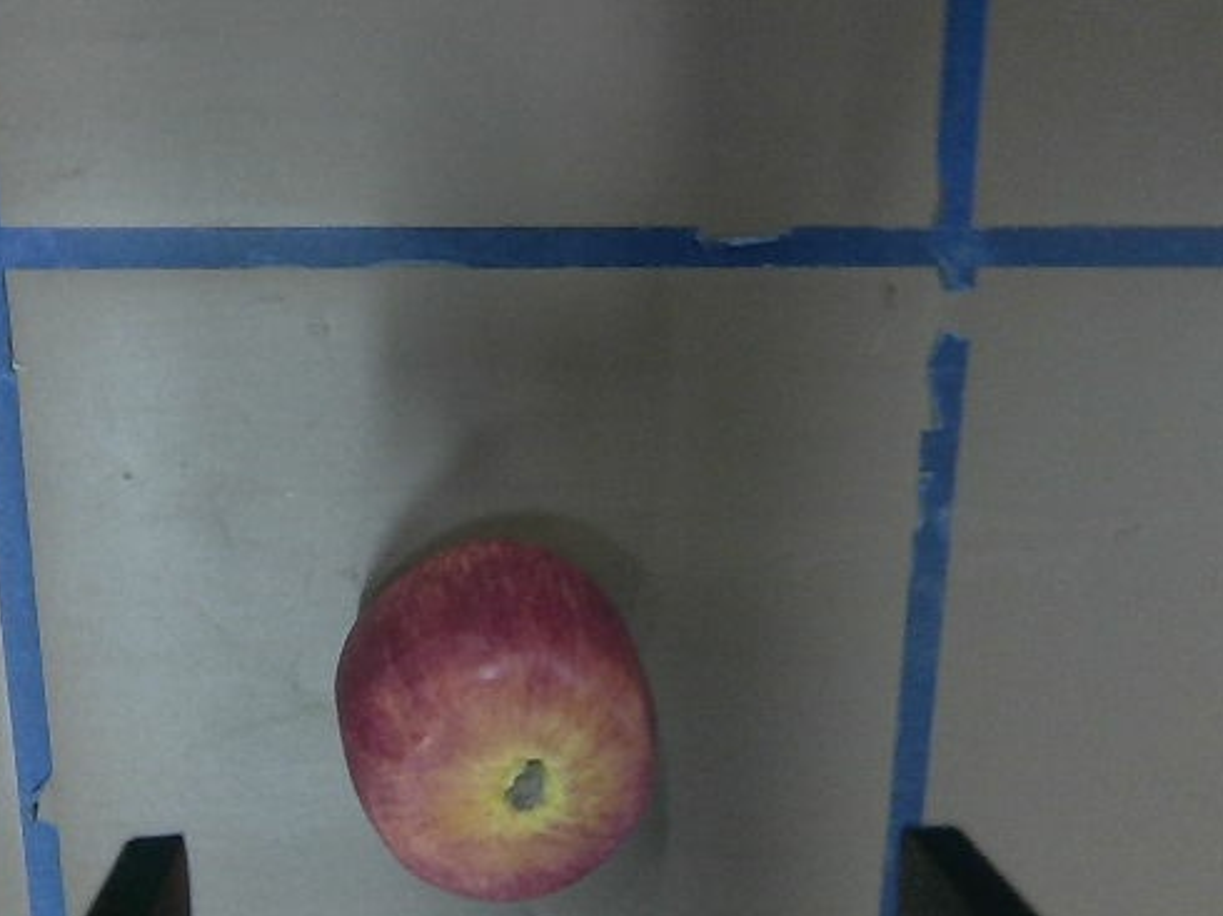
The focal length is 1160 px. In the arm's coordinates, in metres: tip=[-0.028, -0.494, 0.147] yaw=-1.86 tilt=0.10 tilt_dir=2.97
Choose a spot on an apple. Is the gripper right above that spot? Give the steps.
Apple: pixel (492, 692)
Going straight down, the gripper lands at: (498, 605)
Error right in the picture ≈ -0.002 m
Error up in the picture ≈ -0.013 m
Picture right, in the arm's axes = (cos(yaw), sin(yaw)) = (cos(-1.86), sin(-1.86)) = (-0.285, -0.958)
Picture up, in the arm's axes = (-sin(yaw), cos(yaw)) = (0.958, -0.285)
Move = error right * picture right + error up * picture up = -0.002 * (-0.285, -0.958) + (-0.013) * (0.958, -0.285) = (-0.012, 0.006) m
New position = tip + move = (-0.028, -0.494) + (-0.012, 0.006) = (-0.040, -0.488) m
Length of the move = sqrt((-0.012)^2 + 0.006^2) = 0.013 m
Lined up (within 0.02 m)? 0.013 < 0.02, so yes
